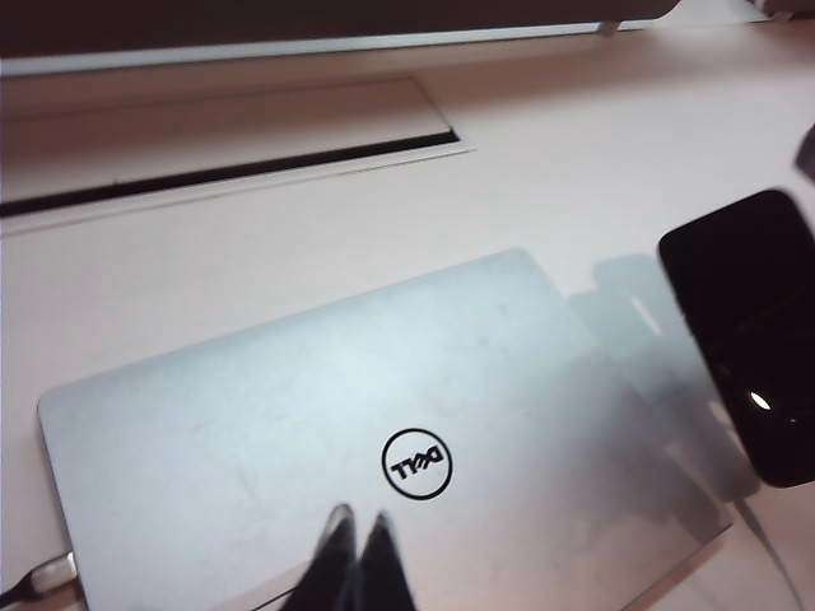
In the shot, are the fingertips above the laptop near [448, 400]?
no
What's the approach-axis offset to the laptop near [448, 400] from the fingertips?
21.0 centimetres
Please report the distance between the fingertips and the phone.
32.0 centimetres
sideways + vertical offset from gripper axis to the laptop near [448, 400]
right by 2.5 centimetres and down by 13.6 centimetres
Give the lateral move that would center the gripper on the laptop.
right by 2.5 centimetres
